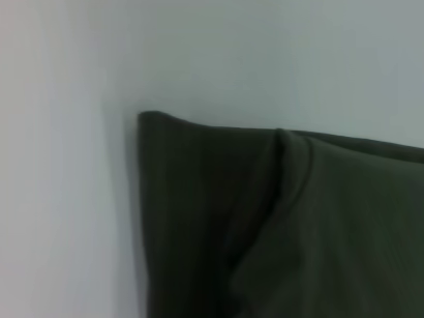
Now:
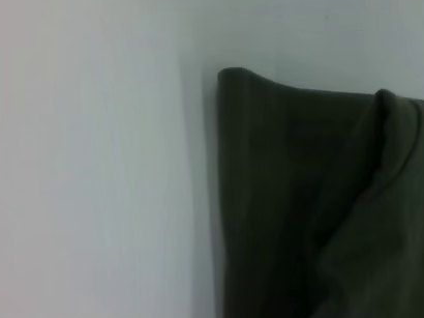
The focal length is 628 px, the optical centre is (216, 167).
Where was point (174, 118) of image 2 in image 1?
[98, 157]
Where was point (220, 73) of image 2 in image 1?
[139, 115]
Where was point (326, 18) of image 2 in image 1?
[235, 63]
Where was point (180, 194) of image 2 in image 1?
[105, 225]
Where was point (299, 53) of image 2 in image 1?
[212, 95]
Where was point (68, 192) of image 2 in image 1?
[1, 227]
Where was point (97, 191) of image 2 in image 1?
[28, 225]
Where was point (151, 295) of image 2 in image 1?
out of view
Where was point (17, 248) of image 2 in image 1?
out of view
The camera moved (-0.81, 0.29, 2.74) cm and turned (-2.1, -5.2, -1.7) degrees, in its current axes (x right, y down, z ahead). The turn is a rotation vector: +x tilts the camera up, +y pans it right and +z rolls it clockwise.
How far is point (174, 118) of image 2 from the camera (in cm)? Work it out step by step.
Same point in image 1: (98, 157)
Lens distortion: small
Without the rotation = (98, 157) rotated by (2.1, 5.2, 1.7) degrees = (157, 132)
Parallax in x = 157 − 174 = -17 px
Pixels from centre = 157 − 216 = -59 px
Depth = (focal length × move right − pixels from centre × move ahead) ÷ parallax = (628 × (-0.81) − (-59) × 2.74) ÷ (-17) = (-508.68 − (-161.66)) ÷ (-17) = -347.02 ÷ (-17) = 20.4 cm
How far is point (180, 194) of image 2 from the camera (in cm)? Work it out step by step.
Same point in image 1: (105, 225)
Lens distortion: small
Without the rotation = (105, 225) rotated by (2.1, 5.2, 1.7) degrees = (162, 199)
Parallax in x = 162 − 180 = -18 px
Pixels from centre = 162 − 216 = -54 px
Depth = (focal length × move right − pixels from centre × move ahead) ÷ parallax = (628 × (-0.81) − (-54) × 2.74) ÷ (-18) = (-508.68 − (-147.96)) ÷ (-18) = -360.72 ÷ (-18) = 20.0 cm
